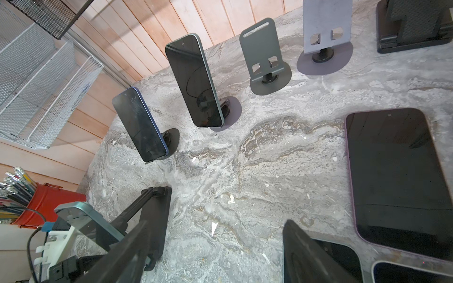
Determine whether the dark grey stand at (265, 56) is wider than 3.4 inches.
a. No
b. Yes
a
